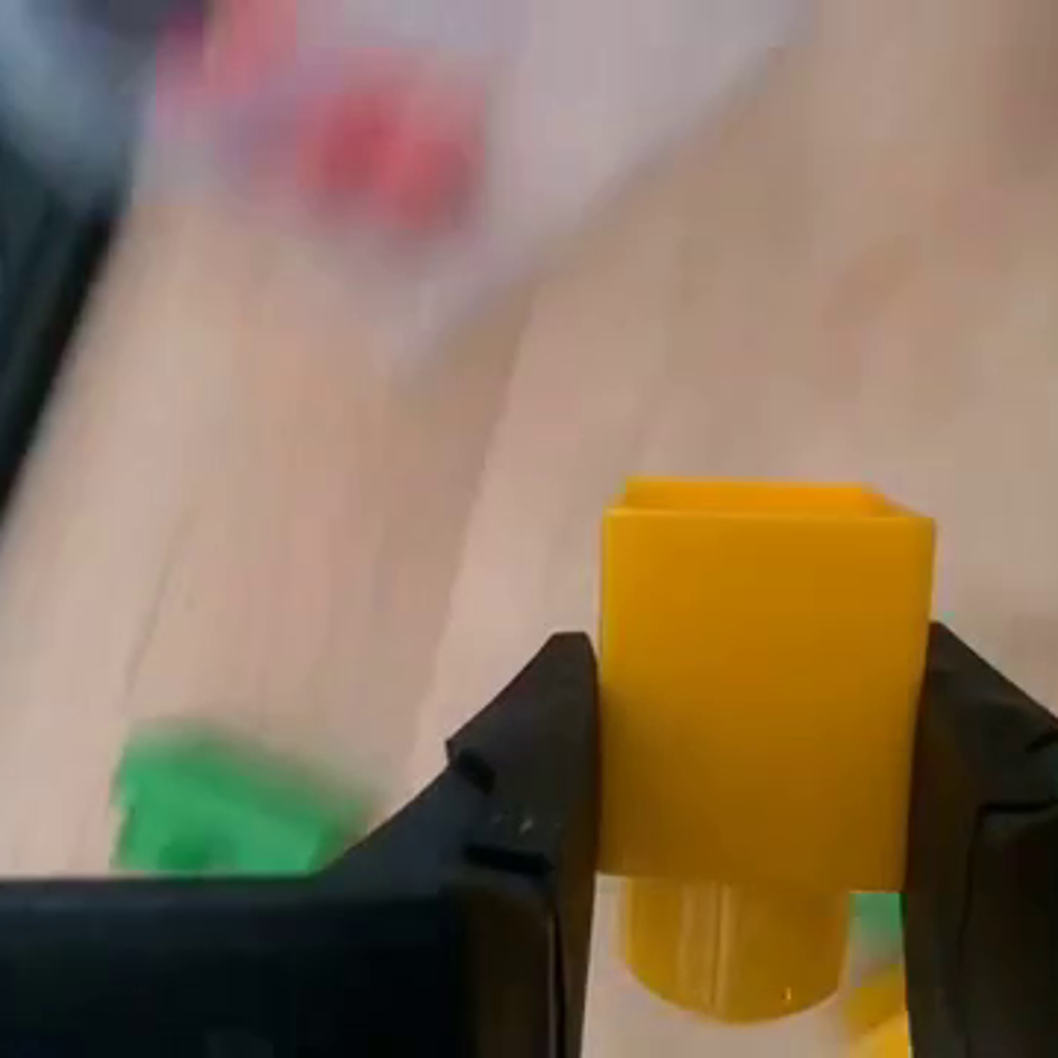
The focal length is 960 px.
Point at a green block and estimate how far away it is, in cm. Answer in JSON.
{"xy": [230, 812], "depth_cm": 25.0}
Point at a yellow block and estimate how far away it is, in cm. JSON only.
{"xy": [765, 606], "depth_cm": 8.8}
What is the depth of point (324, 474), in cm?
31.1
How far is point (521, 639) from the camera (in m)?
0.291
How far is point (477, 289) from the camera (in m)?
0.326
